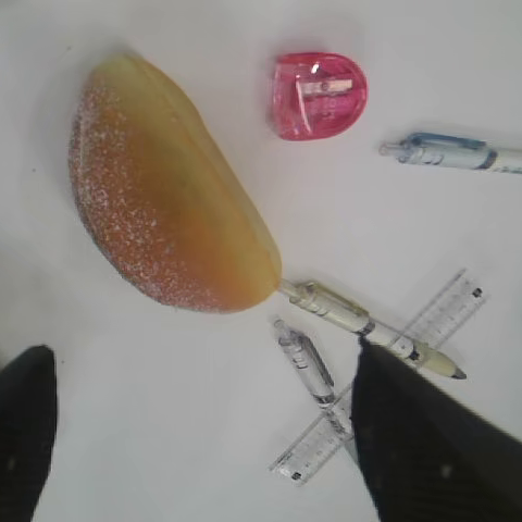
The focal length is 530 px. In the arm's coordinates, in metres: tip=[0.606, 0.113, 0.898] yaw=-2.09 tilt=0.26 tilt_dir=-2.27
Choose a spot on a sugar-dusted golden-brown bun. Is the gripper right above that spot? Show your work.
Sugar-dusted golden-brown bun: pixel (168, 212)
Spot straight below the gripper: (151, 250)
Gap right in the image ≈ 0.006 m
Gap up in the image ≈ 0.013 m
Image right, in the arm's axes = (cos(yaw), sin(yaw)) = (cos(-2.09), sin(-2.09)) = (-0.496, -0.868)
Image up, in the arm's axes = (-sin(yaw), cos(yaw)) = (0.868, -0.496)
Move = gap right · image right + gap up · image up = 0.006 · (-0.496, -0.868) + 0.013 · (0.868, -0.496) = (0.008, -0.012) m
New position = tip + move = (0.606, 0.113) + (0.008, -0.012) = (0.614, 0.101) m
Distance to move = √(0.008² + (-0.012)²) = 0.014 m
Lined up (within 0.02 m)? 0.014 < 0.02, so yes
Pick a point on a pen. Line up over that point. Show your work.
Pen: pixel (424, 147)
Spot straight below the gripper: (151, 250)
Gap right in the image ≈ 0.143 m
Gap up in the image ≈ 0.015 m
Image right, in the arm's axes = (cos(yaw), sin(yaw)) = (cos(-2.09), sin(-2.09)) = (-0.496, -0.868)
Image up, in the arm's axes = (-sin(yaw), cos(yaw)) = (0.868, -0.496)
Move = gap right · image right + gap up · image up = 0.143 · (-0.496, -0.868) + 0.015 · (0.868, -0.496) = (-0.058, -0.132) m
New position = tip + move = (0.606, 0.113) + (-0.058, -0.132) = (0.548, -0.019) m
Distance to move = √((-0.058)² + (-0.132)²) = 0.144 m
Lined up to begin with (within 0.02 m)? 0.144 ≥ 0.02, so no
